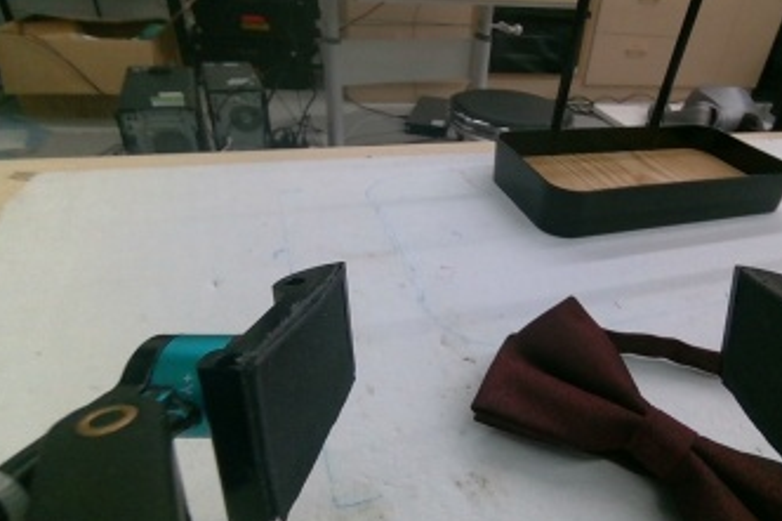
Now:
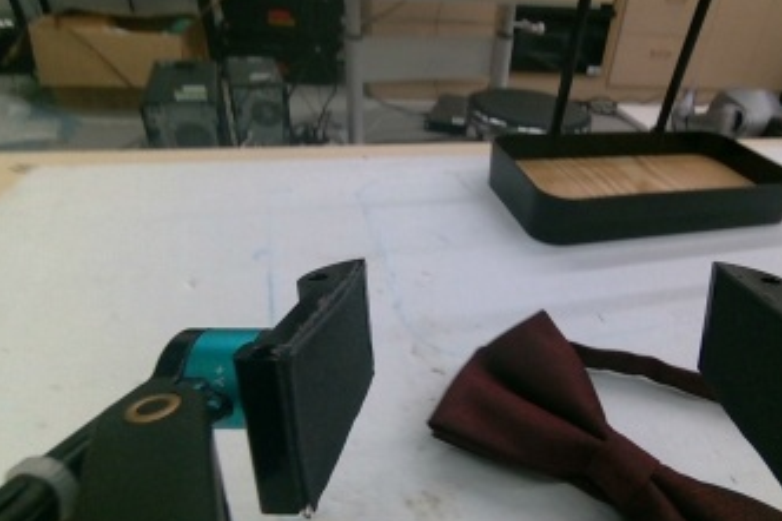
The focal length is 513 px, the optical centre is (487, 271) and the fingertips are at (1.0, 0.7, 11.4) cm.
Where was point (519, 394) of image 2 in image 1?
[555, 377]
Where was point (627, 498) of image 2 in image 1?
[669, 468]
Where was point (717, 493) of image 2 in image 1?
[752, 460]
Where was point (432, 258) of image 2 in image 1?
[448, 252]
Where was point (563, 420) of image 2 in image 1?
[603, 398]
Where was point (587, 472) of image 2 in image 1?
[628, 447]
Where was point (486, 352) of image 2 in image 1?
[519, 338]
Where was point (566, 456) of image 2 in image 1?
[608, 432]
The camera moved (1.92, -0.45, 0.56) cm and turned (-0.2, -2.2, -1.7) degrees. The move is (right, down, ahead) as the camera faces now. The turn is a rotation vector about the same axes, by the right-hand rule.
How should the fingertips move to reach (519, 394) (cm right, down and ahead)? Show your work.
Same point in image 1: (555, 377)
Lens distortion: small
With the camera's turn undone = (555, 377) rotated by (0.2, 2.2, 1.7) degrees = (572, 378)
Shift in x = 572 - 519 = 53 px
Pixels from centre = 572 - 487 = 85 px
Depth = (focal length * move right - pixels from centre * move ahead) / shift = (513 * 1.92 - 85 * 0.56) / 53 = (984.96 - 47.6) / 53 = 937.36 / 53 = 17.7 cm
Right of the camera = (x - centre x) * depth / focal length = (519 - 487) * 17.7 / 513 = 1.1 cm
Down from the camera = (y - centre y) * depth / focal length = (394 - 271) * 17.7 / 513 = 4.2 cm
Offset = (right, down, depth) - fingertips = (1.1, 4.2, 17.7) - (1.0, 0.7, 11.4) = (0.1, 3.5, 6.3) cm
Would the fingertips close on that exact spot? no
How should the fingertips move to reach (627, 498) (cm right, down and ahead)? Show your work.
Same point in image 1: (669, 468)
Lens distortion: small
With the camera's turn undone = (669, 468) rotated by (0.2, 2.2, 1.7) degrees = (685, 474)
Shift in x = 685 - 627 = 58 px
Pixels from centre = 685 - 487 = 198 px
Depth = (focal length * move right - pixels from centre * move ahead) / shift = (513 * 1.92 - 198 * 0.56) / 58 = (984.96 - 110.88) / 58 = 874.08 / 58 = 15.1 cm
Right of the camera = (x - centre x) * depth / focal length = (627 - 487) * 15.1 / 513 = 4.1 cm
Down from the camera = (y - centre y) * depth / focal length = (498 - 271) * 15.1 / 513 = 6.7 cm
Offset = (right, down, depth) - fingertips = (4.1, 6.7, 15.1) - (1.0, 0.7, 11.4) = (3.1, 6.0, 3.7) cm
Would the fingertips close on that exact spot? no
